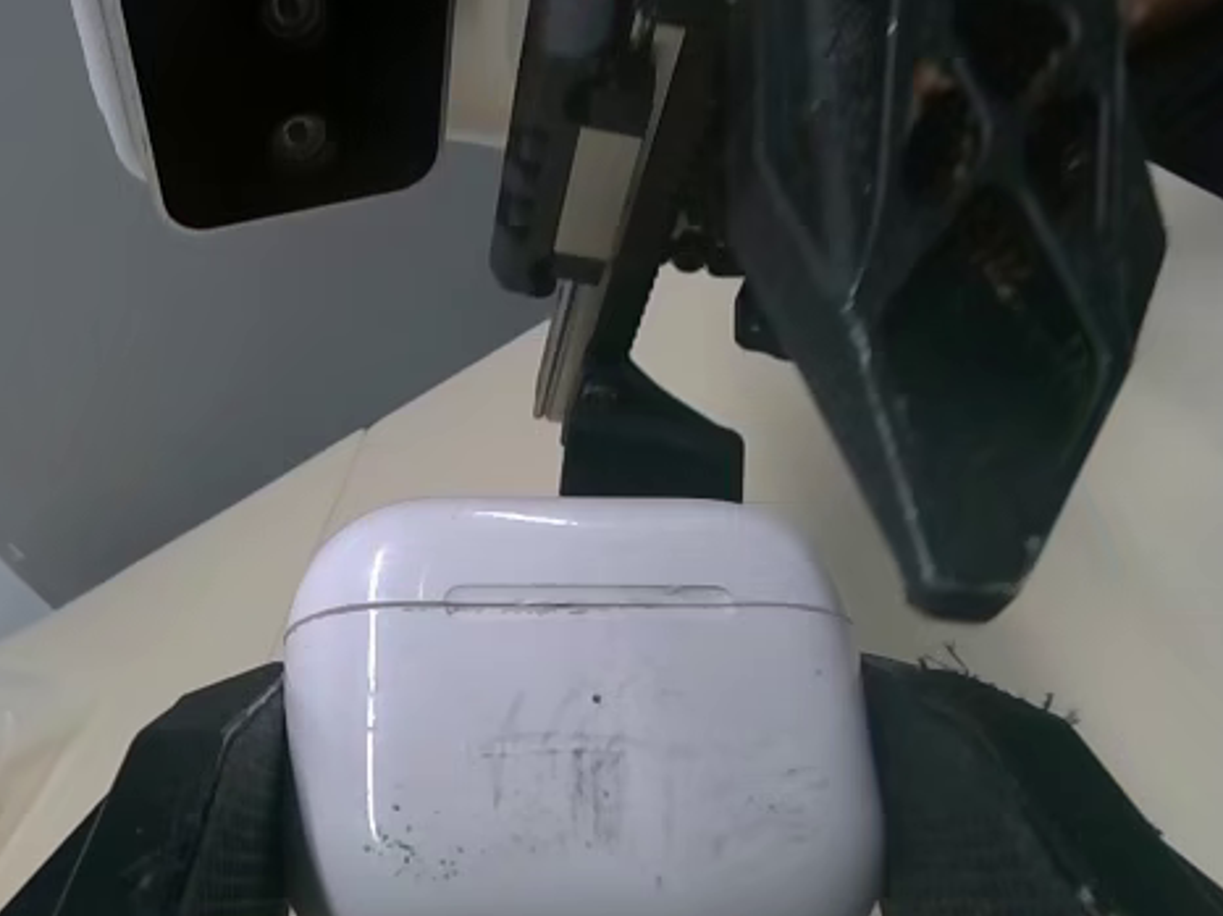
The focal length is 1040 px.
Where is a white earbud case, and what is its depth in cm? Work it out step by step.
Pixel: (589, 765)
Opposite edges: (290, 754), (869, 742)
Size in pixels = sqrt((869 - 290)^2 + (754 - 742)^2) = 579 px
Actual size ≈ 4.9 cm
Distance from the camera = focal length * actual size / size in pixels = 1040 * 4.9 / 579 = 8.8 cm
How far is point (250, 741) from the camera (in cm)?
8.3
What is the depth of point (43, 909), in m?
0.065
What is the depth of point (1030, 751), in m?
0.072
